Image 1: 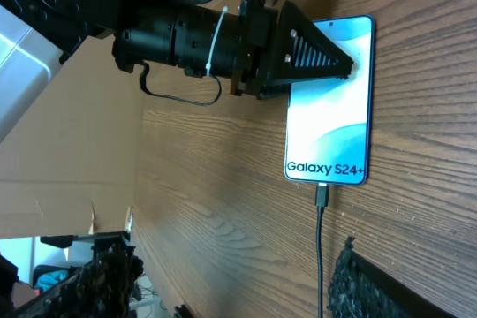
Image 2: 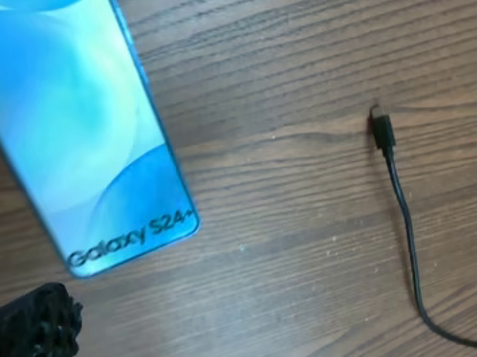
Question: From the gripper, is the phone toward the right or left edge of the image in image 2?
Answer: left

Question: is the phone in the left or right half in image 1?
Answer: right

